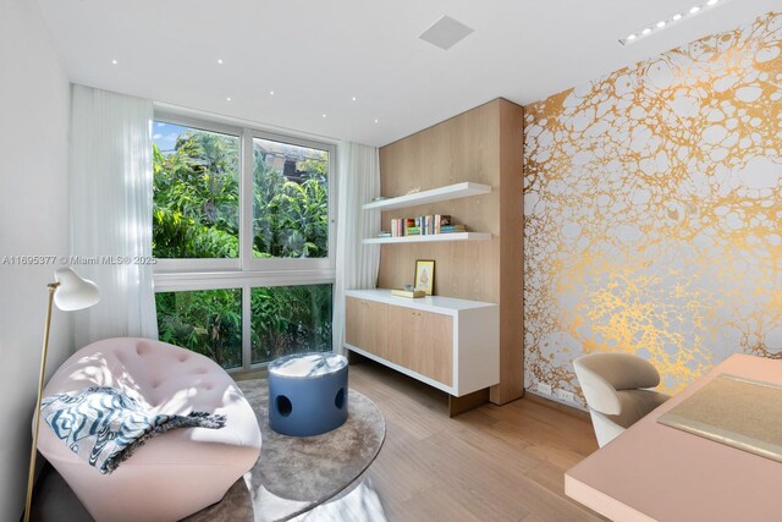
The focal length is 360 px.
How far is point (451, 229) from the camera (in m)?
3.262
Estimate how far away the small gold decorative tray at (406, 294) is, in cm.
350.7
